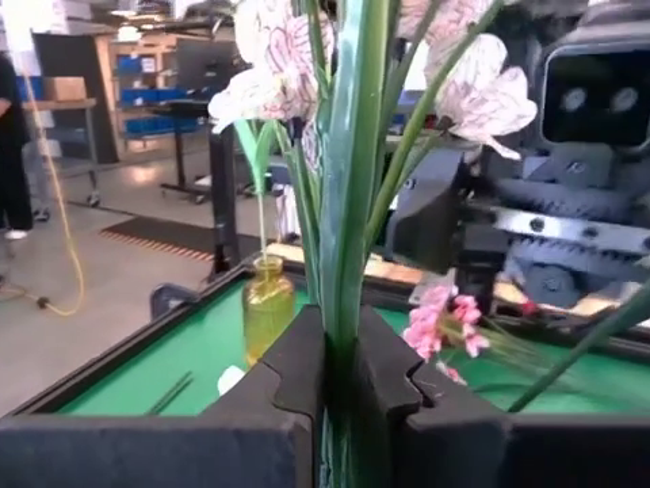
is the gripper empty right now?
no, it's holding some green flower stems.
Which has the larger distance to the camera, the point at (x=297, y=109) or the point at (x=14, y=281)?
the point at (x=14, y=281)
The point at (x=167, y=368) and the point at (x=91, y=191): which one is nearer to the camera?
the point at (x=167, y=368)
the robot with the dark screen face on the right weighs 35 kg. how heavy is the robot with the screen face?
it weighs 35 kg.
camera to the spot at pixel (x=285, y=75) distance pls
9.1 cm
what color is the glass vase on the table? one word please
yellow
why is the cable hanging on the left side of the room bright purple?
the cable on the left is actually yellow, not purple.
